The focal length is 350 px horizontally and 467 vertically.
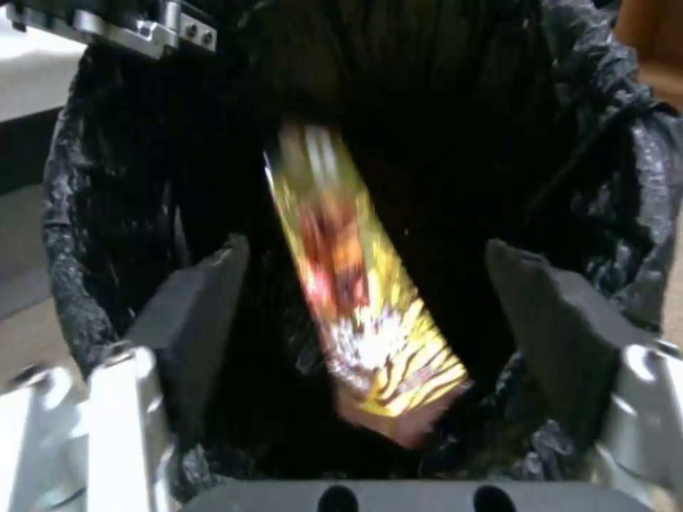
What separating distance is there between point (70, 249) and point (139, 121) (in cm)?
9.2

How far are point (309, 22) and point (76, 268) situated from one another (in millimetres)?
205

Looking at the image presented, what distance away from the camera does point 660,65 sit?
1069 mm

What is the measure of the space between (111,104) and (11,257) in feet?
1.782

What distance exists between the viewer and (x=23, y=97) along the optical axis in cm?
40.1

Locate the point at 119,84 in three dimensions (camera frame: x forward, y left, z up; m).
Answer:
(0.207, 0.134, 0.078)

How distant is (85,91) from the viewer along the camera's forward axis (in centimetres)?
19.0

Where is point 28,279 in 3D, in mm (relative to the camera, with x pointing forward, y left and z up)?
(586, 533, -27)

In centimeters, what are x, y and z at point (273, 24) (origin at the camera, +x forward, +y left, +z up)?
(26.4, 5.2, 13.4)

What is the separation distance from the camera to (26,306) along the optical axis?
0.602m

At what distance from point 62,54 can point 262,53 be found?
0.281 metres

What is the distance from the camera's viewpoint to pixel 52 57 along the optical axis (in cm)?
38.4

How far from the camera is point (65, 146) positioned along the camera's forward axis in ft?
0.571

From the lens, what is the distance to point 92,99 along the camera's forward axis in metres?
0.193

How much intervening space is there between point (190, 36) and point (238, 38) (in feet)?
0.203

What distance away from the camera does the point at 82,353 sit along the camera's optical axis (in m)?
0.133

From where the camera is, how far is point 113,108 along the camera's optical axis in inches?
7.97
